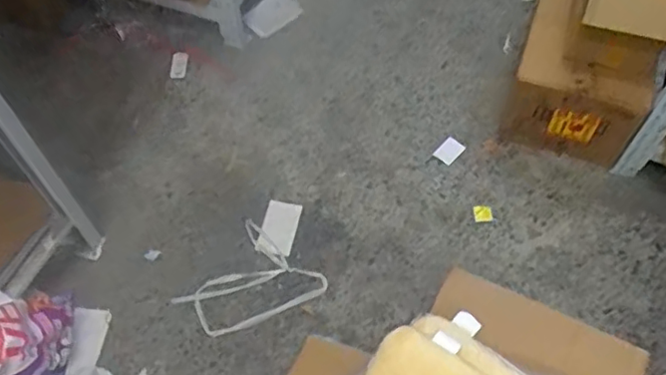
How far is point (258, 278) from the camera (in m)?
1.26
